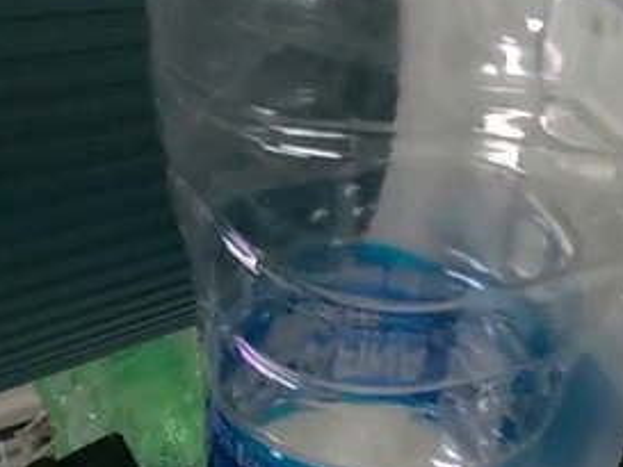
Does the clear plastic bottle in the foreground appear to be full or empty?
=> The clear plastic bottle appears to be empty.
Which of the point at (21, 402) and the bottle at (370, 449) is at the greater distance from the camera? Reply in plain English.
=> The point at (21, 402) is farther.
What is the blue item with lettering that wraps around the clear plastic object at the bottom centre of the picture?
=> It is a printed label.
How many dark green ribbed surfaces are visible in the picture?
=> There is one dark green ribbed surface visible.
